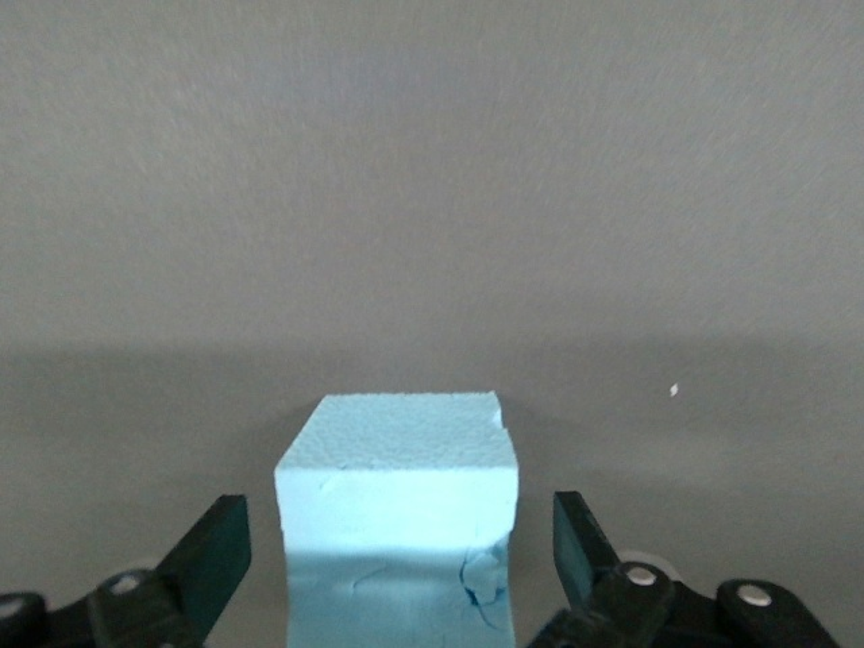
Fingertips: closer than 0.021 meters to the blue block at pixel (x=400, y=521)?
Nope
